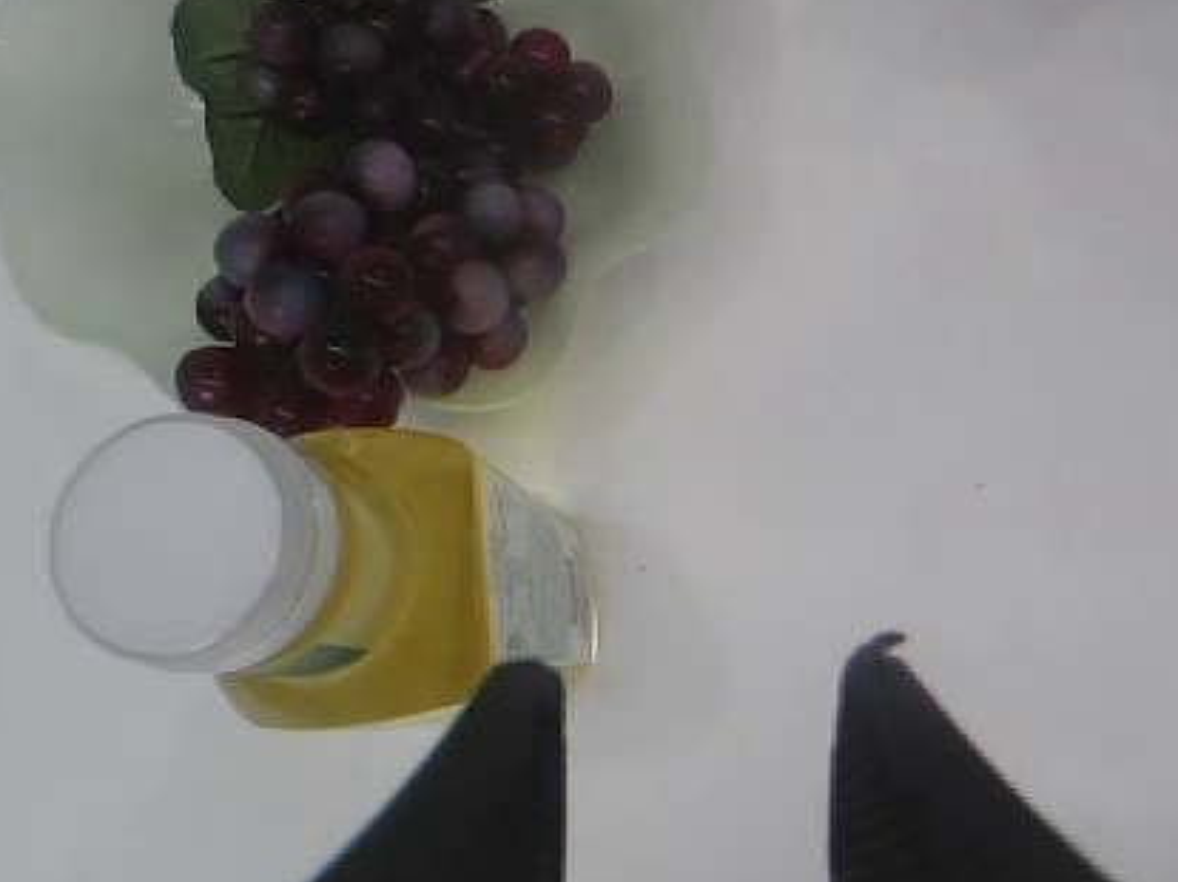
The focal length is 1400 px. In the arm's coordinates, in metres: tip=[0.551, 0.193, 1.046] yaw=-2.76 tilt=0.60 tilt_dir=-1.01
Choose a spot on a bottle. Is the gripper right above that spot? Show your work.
Bottle: at (300, 584)
Going straight down, the gripper lands at: (799, 723)
Offset right in the image ~ -0.073 m
Offset up in the image ~ 0.023 m
Image right, in the arm's axes = (cos(yaw), sin(yaw)) = (cos(-2.76), sin(-2.76)) = (-0.928, -0.372)
Image up, in the arm's axes = (-sin(yaw), cos(yaw)) = (0.372, -0.928)
Move = offset right * image right + offset up * image up = -0.073 * (-0.928, -0.372) + 0.023 * (0.372, -0.928) = (0.076, 0.006) m
Target = tip + move = (0.551, 0.193) + (0.076, 0.006) = (0.627, 0.199) m
Distance to move = sqrt(0.076**2 + 0.006**2) = 0.076 m
Lined up (within 0.02 m)? 0.076 >= 0.02, so no
